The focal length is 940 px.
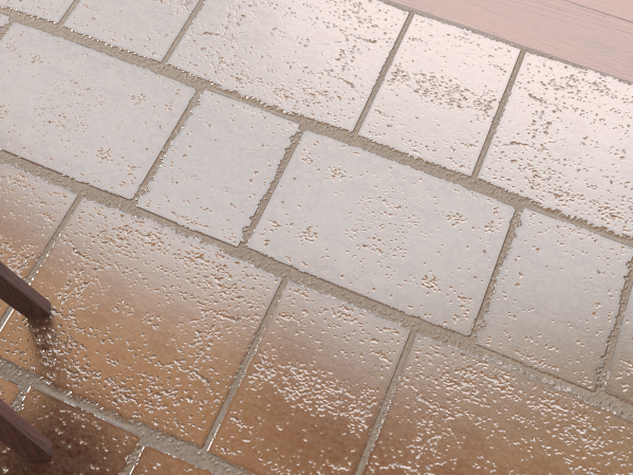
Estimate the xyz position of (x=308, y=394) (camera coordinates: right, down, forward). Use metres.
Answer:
(-0.02, 0.32, 1.97)

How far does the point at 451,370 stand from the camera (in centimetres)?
200

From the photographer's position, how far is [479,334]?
2.04 m

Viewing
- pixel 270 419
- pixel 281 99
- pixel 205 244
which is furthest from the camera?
pixel 281 99

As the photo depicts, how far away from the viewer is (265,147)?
222 centimetres

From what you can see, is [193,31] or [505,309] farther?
[193,31]

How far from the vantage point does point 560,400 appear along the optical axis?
1.98 meters

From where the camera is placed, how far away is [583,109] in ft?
7.54

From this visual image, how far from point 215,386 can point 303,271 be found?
321 mm

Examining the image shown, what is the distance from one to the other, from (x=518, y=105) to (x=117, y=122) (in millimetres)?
979

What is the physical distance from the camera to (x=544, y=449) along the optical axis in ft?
6.35

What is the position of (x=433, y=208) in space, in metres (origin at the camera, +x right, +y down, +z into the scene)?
(0.27, -0.07, 2.17)

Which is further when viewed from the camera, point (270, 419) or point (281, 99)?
point (281, 99)

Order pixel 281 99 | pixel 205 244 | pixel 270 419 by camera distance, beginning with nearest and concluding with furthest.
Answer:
pixel 270 419, pixel 205 244, pixel 281 99

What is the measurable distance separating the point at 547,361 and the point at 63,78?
1323mm

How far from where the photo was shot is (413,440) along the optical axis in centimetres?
194

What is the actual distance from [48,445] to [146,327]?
0.31m

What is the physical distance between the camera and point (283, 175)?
219 centimetres

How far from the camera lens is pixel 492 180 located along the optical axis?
221cm

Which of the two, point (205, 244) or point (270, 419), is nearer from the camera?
point (270, 419)

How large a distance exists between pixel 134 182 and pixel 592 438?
44.9 inches

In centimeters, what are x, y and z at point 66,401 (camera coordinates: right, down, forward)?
(-52, 34, 195)

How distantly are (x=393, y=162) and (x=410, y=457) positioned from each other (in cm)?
68
